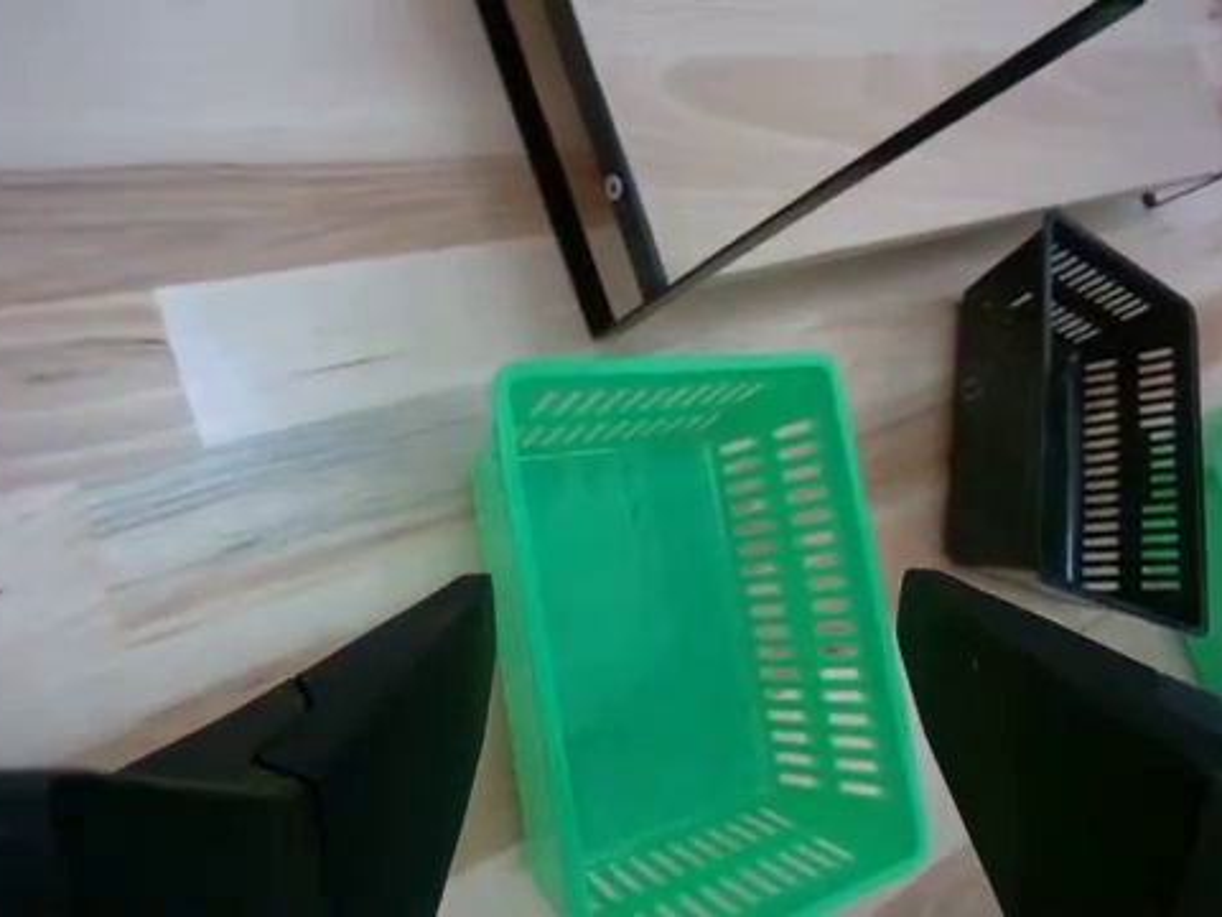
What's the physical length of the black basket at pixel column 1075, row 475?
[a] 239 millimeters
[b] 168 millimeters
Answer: [b]
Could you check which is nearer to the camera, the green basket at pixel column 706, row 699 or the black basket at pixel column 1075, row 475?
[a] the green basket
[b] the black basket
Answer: [a]
